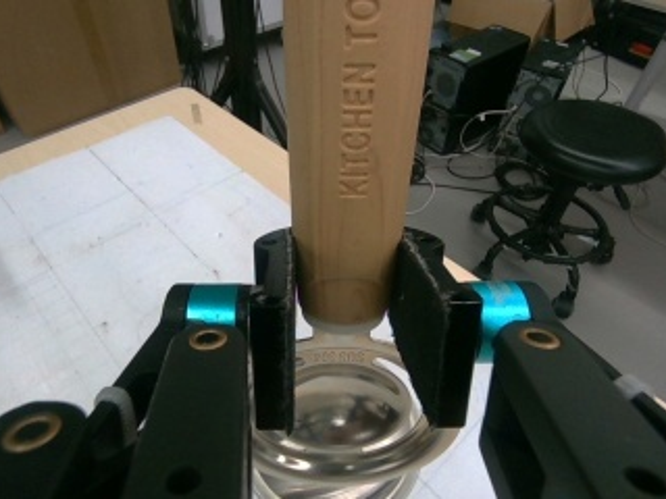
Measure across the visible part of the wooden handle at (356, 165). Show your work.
Actual size ≈ 2.4 cm
Opposite edges: (290, 165), (411, 165)
Size in pixels = 411 - 290 = 121 px
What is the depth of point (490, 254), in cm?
129.6
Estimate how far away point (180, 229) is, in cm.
52.2
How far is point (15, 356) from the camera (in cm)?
40.9
